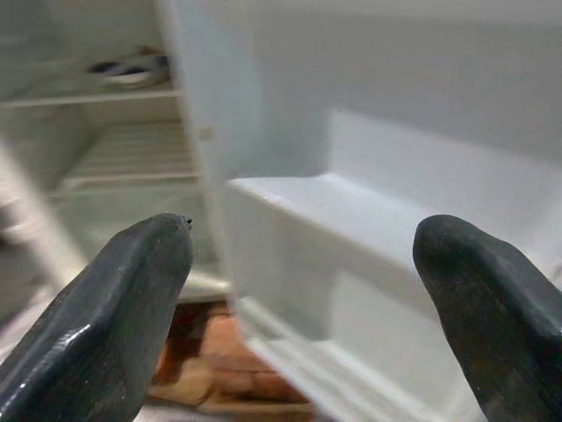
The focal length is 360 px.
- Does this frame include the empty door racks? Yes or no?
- Yes
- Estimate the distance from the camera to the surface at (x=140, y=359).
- About 0.070 m.
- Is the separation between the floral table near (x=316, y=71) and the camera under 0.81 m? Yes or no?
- I can't spot any floral table.
